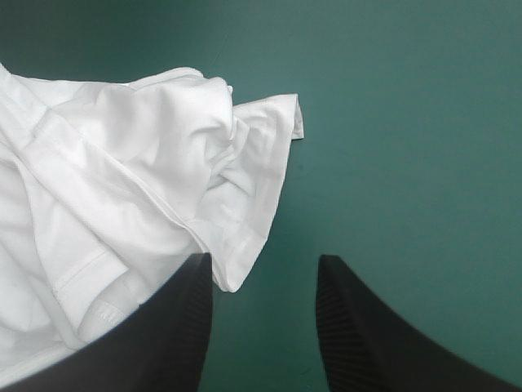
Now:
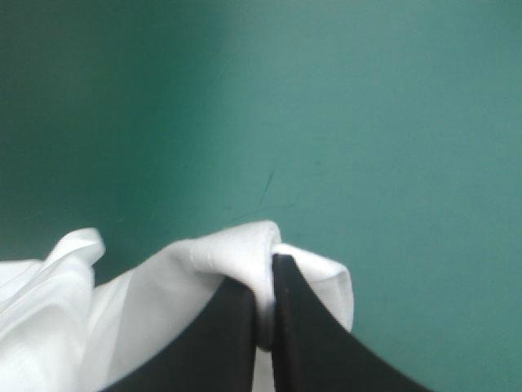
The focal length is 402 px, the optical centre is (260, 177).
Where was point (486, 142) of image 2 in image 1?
[456, 151]
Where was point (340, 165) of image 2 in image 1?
[318, 172]
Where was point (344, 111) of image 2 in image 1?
[324, 118]
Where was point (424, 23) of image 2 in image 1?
[408, 23]
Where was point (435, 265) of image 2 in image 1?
[400, 267]
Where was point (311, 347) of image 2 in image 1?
on the gripper
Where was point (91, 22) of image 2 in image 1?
[63, 14]
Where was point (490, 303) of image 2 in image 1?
[445, 300]
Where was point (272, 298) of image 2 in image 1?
moved
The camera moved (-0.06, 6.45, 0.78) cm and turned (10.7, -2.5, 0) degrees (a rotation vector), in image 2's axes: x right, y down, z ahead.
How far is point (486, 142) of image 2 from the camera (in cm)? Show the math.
Same point in image 1: (456, 151)
Lens distortion: small
With the camera's turn undone = (456, 151) rotated by (-10.7, 2.5, 0) degrees = (479, 227)
Disparity in y = 227 - 142 = 85 px
Pixels from centre = 227 - 177 = 50 px
Depth = (focal length * move down - pixels from centre * move ahead) / disparity = (402 * 6.45 - 50 * 0.78) / 85 = (2592.9 - 39) / 85 = 2553.9 / 85 = 30.0 cm
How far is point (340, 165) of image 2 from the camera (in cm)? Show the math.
Same point in image 1: (318, 172)
Lens distortion: small
With the camera's turn undone = (318, 172) rotated by (-10.7, 2.5, 0) degrees = (337, 248)
Disparity in y = 248 - 165 = 83 px
Pixels from centre = 248 - 177 = 71 px
Depth = (focal length * move down - pixels from centre * move ahead) / disparity = (402 * 6.45 - 71 * 0.78) / 83 = (2592.9 - 55.38) / 83 = 2537.52 / 83 = 30.6 cm
